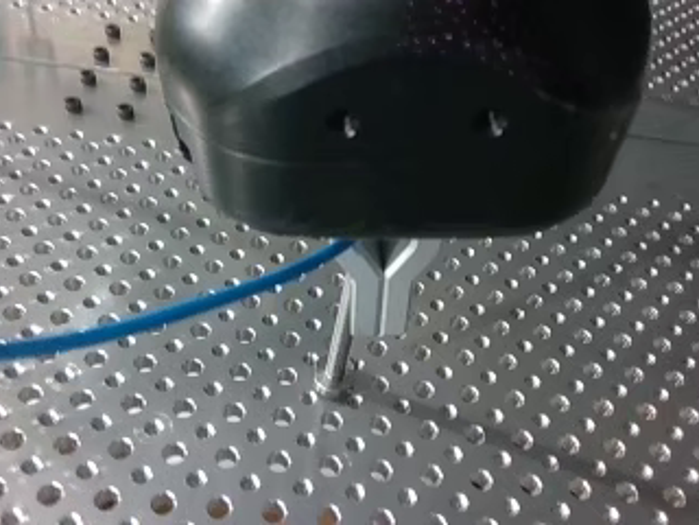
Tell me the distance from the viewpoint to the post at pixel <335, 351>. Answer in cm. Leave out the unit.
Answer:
26.5
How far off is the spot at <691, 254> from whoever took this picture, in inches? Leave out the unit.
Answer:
14.9
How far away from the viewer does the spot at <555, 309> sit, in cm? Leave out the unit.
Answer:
33.4
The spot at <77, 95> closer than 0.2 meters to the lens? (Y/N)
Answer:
N
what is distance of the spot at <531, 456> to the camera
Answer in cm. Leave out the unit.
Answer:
27.4
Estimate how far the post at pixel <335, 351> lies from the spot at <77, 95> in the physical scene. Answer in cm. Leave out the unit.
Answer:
24.9
